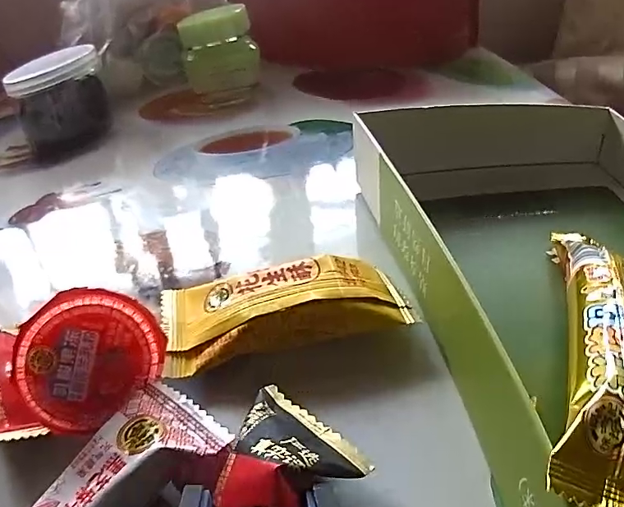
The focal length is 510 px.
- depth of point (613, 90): 19.5 inches
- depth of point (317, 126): 11.8 inches
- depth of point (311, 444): 4.7 inches
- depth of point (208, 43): 12.7 inches
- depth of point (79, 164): 11.5 inches
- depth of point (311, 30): 14.9 inches
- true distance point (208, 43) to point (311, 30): 3.7 inches
